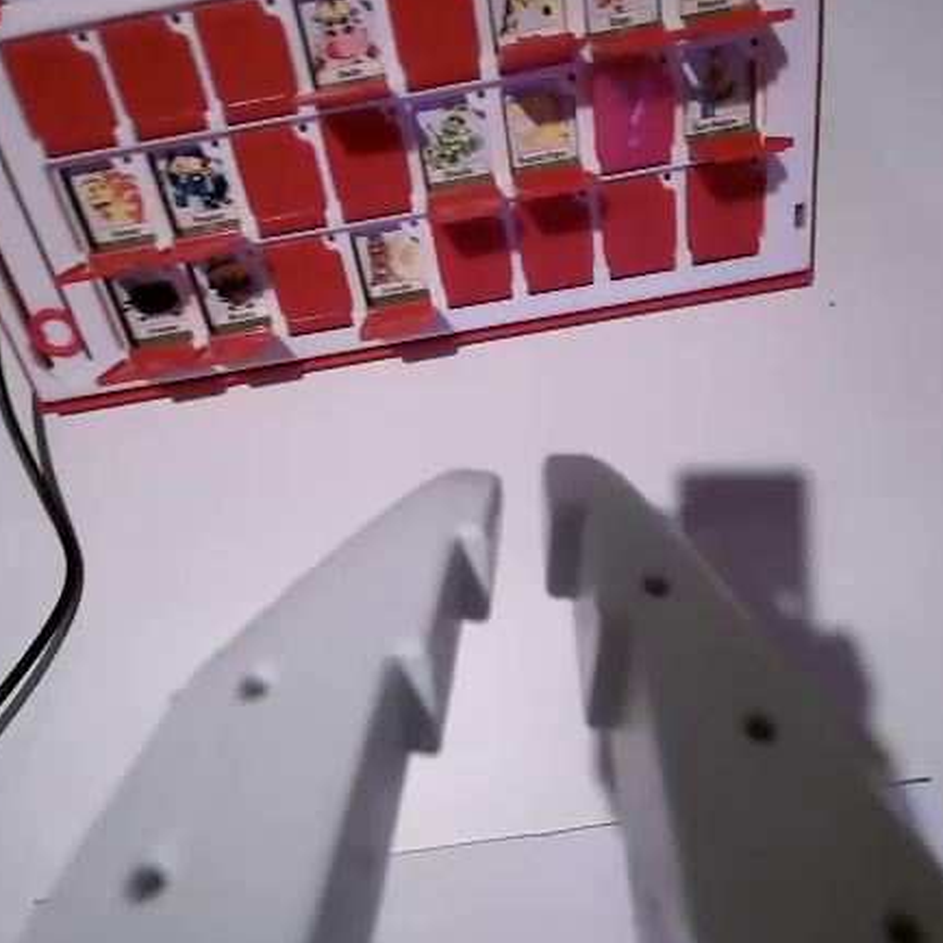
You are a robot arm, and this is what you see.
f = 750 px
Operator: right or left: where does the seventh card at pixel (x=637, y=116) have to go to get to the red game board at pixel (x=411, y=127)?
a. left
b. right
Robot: a
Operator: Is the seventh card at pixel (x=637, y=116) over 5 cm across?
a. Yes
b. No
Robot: b
